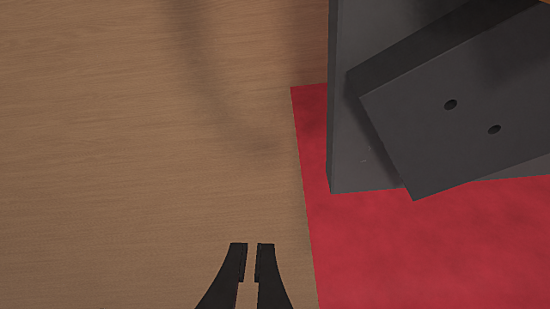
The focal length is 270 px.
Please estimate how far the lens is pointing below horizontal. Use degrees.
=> 47 degrees
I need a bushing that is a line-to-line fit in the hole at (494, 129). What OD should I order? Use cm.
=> 0.6 cm
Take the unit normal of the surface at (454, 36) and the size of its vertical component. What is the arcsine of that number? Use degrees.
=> 0 degrees
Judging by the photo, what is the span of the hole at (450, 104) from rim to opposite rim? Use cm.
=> 0.6 cm
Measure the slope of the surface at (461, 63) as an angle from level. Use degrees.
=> 0 degrees
